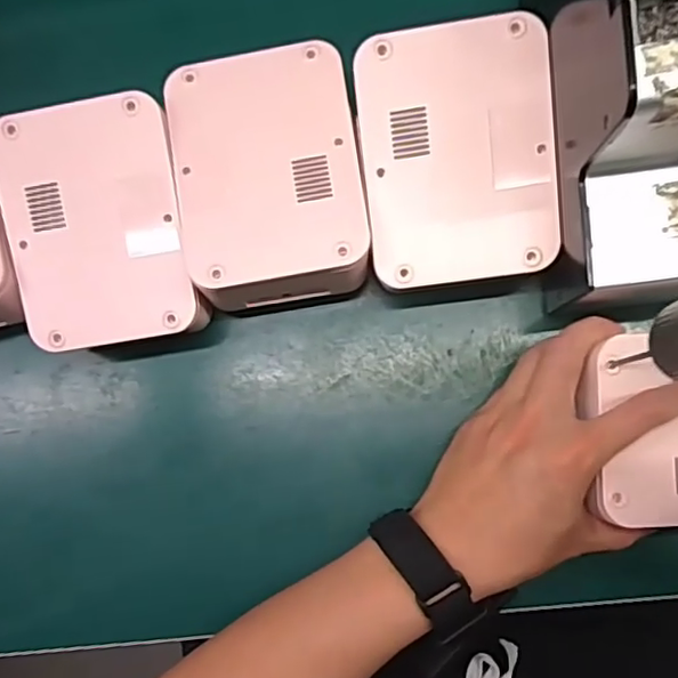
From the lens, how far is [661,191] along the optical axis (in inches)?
12.83

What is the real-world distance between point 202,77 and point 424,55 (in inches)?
4.67

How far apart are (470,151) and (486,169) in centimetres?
1.2

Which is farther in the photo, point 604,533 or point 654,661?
point 654,661

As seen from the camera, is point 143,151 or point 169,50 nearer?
point 143,151

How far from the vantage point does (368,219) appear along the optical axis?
36.2 cm

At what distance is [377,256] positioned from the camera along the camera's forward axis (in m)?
0.365

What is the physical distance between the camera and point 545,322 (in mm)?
400

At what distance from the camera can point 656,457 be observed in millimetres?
332

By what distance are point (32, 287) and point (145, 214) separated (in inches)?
3.01

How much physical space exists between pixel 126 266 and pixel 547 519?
260 mm

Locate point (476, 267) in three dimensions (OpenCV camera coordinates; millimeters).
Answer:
(74, -36, 365)

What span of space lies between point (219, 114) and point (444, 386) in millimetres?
198

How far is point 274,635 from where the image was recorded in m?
0.318

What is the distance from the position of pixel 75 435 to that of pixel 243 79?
232mm

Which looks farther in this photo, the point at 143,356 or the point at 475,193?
the point at 143,356

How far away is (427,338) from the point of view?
0.404 meters

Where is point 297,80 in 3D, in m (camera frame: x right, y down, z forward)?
(-0.023, -0.135, 0.378)

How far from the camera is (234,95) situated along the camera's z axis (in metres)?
0.378

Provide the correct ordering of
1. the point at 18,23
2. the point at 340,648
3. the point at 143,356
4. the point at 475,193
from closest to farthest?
the point at 340,648 < the point at 475,193 < the point at 143,356 < the point at 18,23

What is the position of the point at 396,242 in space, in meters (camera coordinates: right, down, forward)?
(0.031, -0.049, 0.364)

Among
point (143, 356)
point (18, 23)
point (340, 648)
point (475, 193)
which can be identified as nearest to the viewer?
point (340, 648)

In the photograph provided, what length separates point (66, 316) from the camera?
37.1 cm
